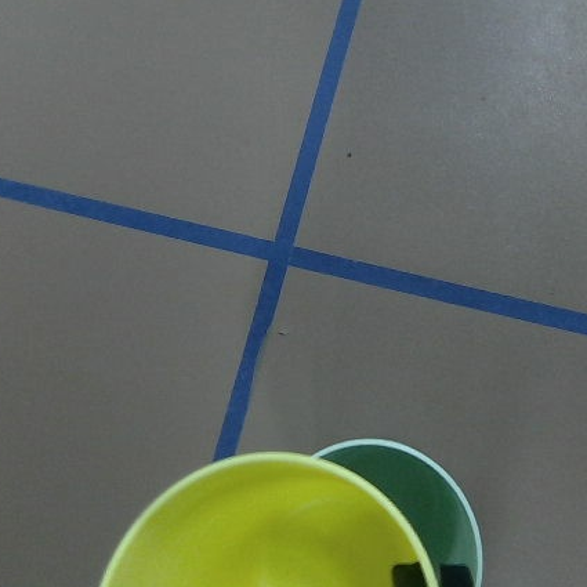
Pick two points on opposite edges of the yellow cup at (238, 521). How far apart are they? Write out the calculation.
Actual size ≈ 7.1 cm
Edges: (136, 521), (406, 521)
Size in the image = 406 − 136 = 270 px
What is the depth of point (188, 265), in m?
0.322
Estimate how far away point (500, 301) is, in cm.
31.1
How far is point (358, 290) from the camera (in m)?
0.316
